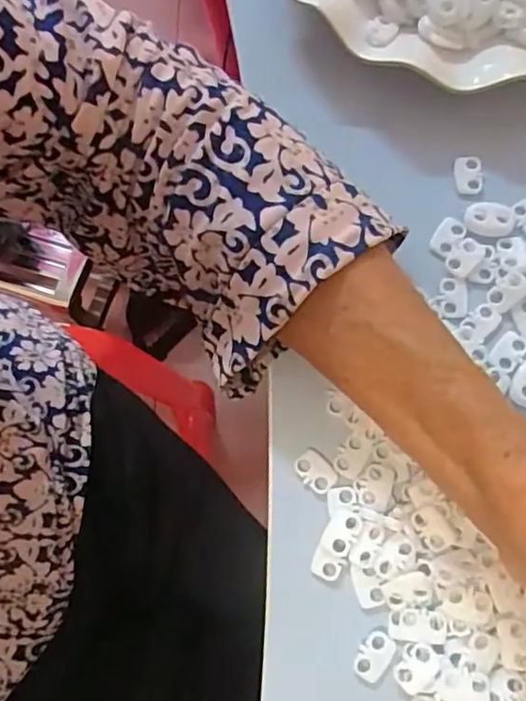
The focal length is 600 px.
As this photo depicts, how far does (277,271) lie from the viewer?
21.9 centimetres

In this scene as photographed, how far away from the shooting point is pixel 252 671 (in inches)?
14.87

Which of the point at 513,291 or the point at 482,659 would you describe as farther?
the point at 513,291

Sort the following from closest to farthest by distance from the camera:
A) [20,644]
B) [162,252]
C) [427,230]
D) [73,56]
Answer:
[73,56]
[162,252]
[427,230]
[20,644]

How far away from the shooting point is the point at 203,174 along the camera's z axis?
23.0 centimetres

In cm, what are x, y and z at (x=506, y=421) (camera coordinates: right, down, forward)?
(7.8, 2.3, 18.9)

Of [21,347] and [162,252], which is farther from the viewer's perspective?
[21,347]

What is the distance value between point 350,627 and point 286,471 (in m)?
0.066

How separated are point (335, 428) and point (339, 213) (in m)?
0.088

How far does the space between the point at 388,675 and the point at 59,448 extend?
22.5 cm

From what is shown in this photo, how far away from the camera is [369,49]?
0.913ft

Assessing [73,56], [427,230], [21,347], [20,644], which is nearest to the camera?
[73,56]

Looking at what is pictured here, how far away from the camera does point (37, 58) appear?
8.17 inches

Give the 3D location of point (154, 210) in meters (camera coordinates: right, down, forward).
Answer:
(-0.042, -0.054, 0.241)

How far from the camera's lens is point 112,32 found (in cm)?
23.0

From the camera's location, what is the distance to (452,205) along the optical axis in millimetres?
277

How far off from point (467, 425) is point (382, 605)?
88 millimetres

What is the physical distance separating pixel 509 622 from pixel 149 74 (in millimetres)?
248

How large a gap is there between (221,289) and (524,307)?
133 millimetres

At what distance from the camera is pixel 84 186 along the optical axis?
0.251 m

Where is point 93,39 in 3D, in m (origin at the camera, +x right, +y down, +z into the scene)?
(-0.060, -0.110, 0.222)

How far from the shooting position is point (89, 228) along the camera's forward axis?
0.878ft

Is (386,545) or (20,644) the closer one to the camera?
(386,545)
